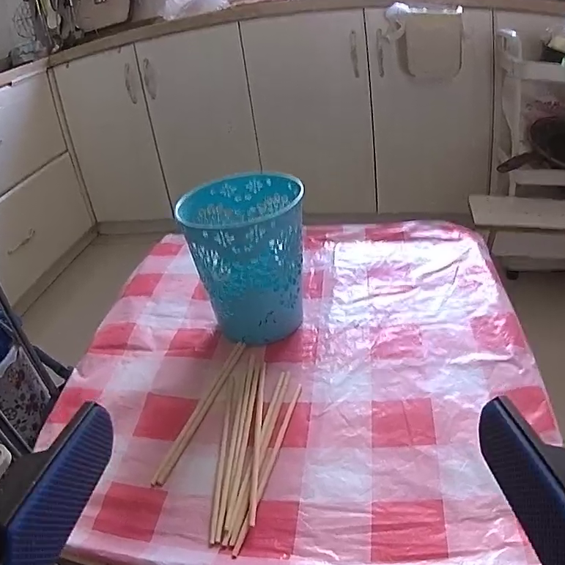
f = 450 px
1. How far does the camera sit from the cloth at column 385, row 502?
approx. 0.321 meters
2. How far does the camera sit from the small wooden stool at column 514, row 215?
approx. 1.014 meters
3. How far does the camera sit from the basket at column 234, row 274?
approx. 0.439 meters
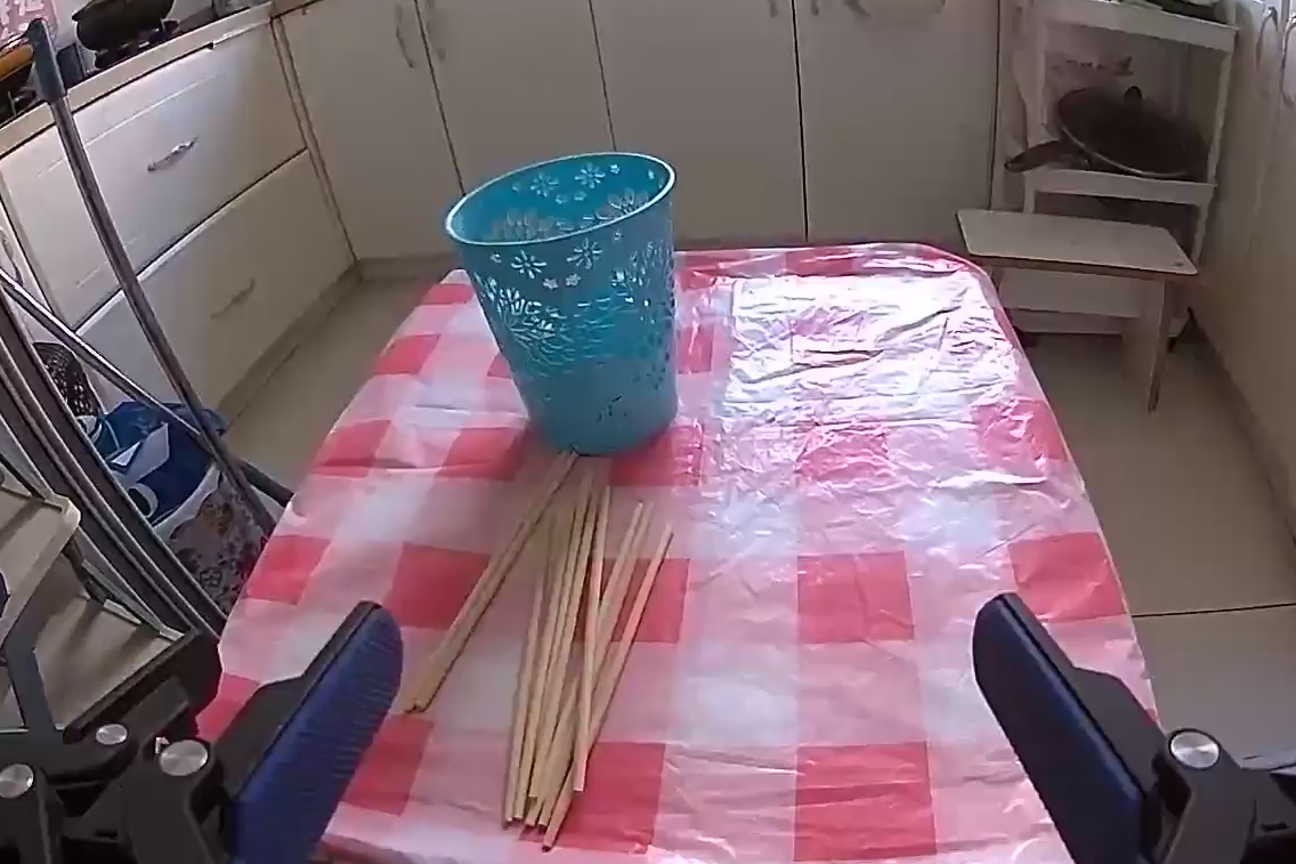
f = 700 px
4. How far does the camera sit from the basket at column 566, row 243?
approx. 0.340 meters
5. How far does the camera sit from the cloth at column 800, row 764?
approx. 0.271 meters
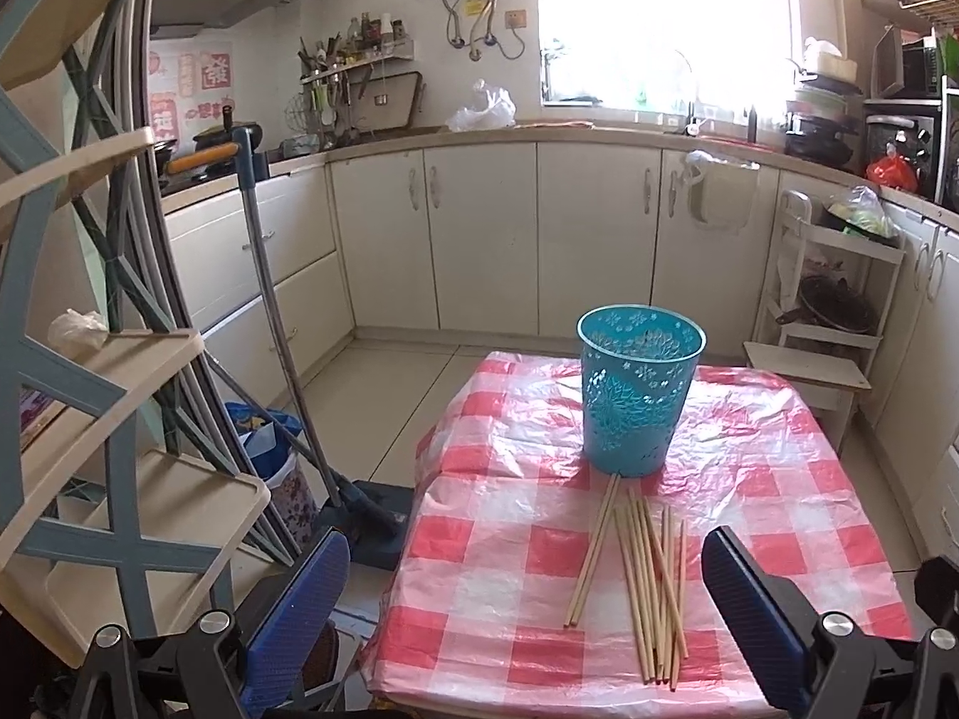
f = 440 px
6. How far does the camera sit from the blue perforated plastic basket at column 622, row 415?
approx. 0.430 meters
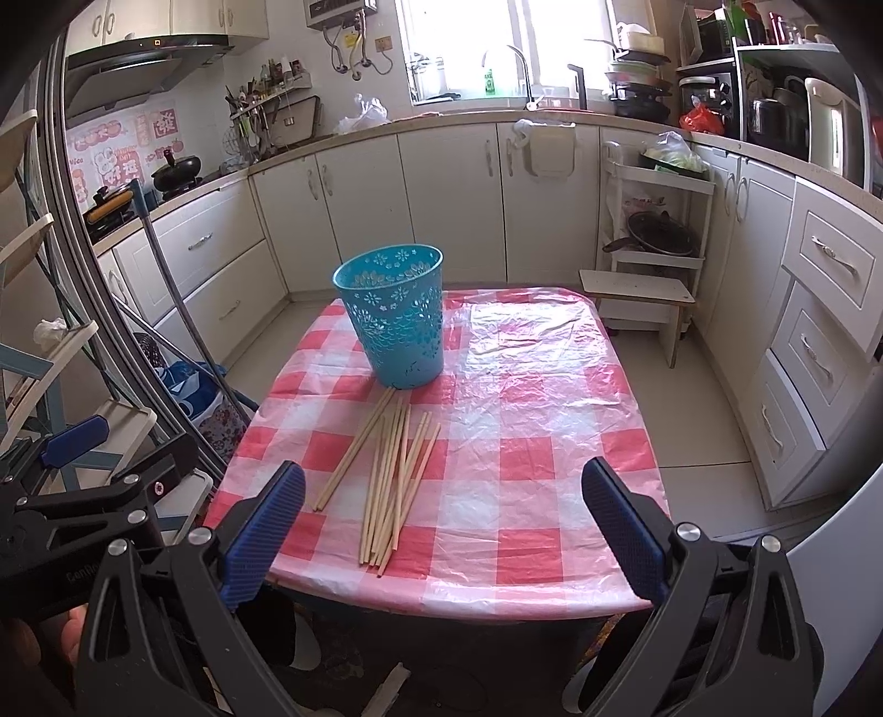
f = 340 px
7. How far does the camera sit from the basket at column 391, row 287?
approx. 0.344 meters
